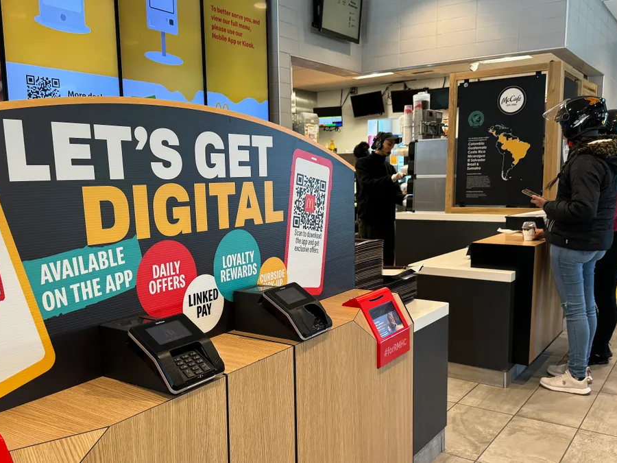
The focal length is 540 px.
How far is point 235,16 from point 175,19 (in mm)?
692

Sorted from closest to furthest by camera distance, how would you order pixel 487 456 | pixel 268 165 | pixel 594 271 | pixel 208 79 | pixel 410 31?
pixel 268 165, pixel 487 456, pixel 594 271, pixel 208 79, pixel 410 31

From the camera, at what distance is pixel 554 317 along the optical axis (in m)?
4.08

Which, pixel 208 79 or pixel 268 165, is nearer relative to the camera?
pixel 268 165

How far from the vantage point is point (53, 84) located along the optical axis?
3147 millimetres

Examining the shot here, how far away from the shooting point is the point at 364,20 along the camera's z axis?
6.20m

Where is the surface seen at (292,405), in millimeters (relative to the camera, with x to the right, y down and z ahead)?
(-43, 457, 1406)

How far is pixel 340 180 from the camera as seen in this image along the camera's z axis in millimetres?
2037

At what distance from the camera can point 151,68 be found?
3.78 meters

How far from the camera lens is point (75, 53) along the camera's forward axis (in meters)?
3.24

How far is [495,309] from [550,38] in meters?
3.08

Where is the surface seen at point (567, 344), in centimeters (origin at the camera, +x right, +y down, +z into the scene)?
(202, 89, 436)

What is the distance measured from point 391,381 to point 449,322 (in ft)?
5.86

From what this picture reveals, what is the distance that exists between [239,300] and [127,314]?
36 cm

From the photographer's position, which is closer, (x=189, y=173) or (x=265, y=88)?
(x=189, y=173)

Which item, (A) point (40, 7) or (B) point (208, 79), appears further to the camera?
(B) point (208, 79)

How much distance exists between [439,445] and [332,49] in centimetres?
438

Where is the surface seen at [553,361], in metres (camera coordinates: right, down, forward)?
(1.74, 0.92, 3.95)

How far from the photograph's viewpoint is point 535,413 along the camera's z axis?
10.2 ft

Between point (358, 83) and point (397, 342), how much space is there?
828cm

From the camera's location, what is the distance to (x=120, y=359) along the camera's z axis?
1158 mm

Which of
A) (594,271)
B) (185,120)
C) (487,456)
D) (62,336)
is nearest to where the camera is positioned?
(62,336)

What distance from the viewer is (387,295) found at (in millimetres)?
1944
